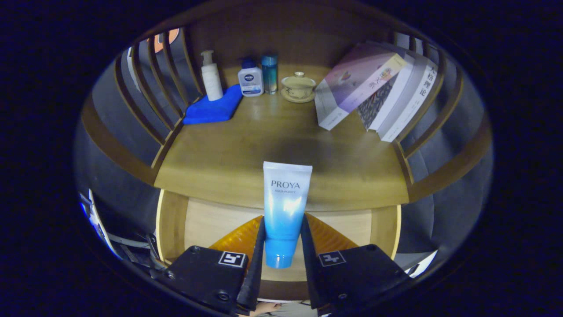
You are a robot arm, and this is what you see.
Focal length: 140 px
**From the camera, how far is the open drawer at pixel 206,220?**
27.5 centimetres

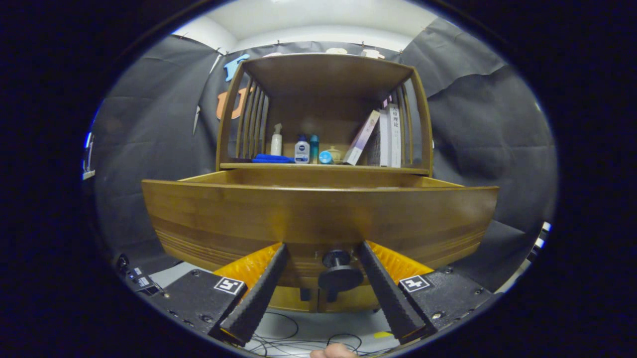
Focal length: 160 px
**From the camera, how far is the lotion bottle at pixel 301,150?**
63.0 centimetres

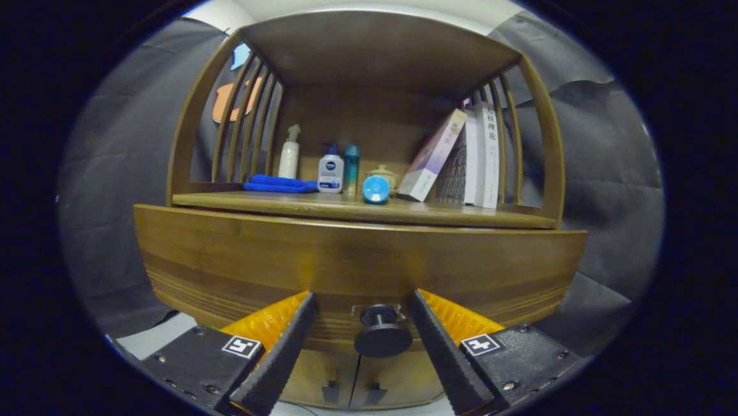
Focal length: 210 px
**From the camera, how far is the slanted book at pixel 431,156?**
34.9 centimetres

